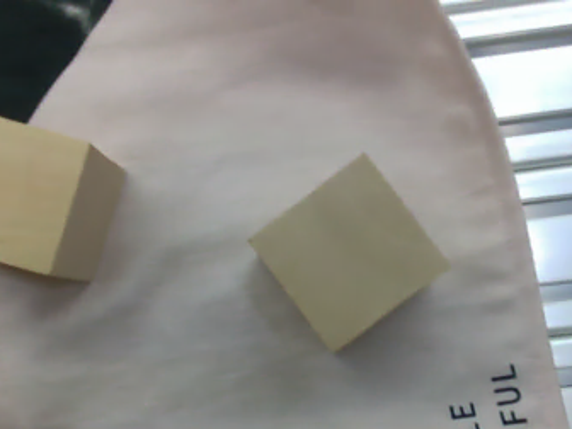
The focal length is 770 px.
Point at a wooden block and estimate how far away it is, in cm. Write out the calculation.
Pixel: (346, 249)
Edge pixels: (291, 296), (407, 210)
Apparent size = √((407 - 291)² + (296 - 210)²) = 144 px
Real size ≈ 5.8 cm
Depth = focal length · real size / apparent size = 770 · 5.8 / 144 = 31.0 cm
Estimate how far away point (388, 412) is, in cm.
35.9
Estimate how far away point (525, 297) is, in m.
0.35
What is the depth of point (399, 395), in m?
0.36
